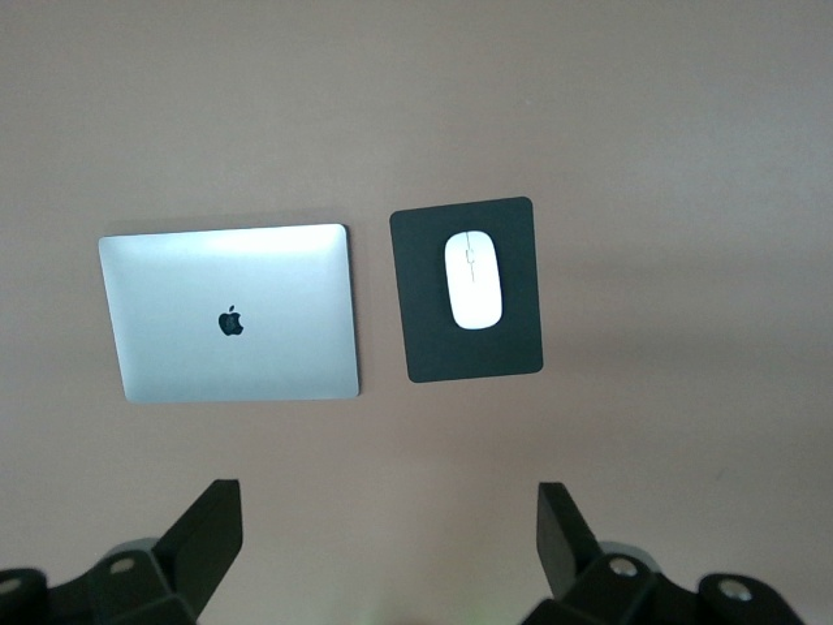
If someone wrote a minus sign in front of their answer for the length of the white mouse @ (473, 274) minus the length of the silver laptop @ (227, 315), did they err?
No.

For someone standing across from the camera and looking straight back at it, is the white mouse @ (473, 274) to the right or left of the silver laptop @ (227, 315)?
Left.

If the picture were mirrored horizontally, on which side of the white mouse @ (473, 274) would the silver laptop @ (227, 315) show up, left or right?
Right.

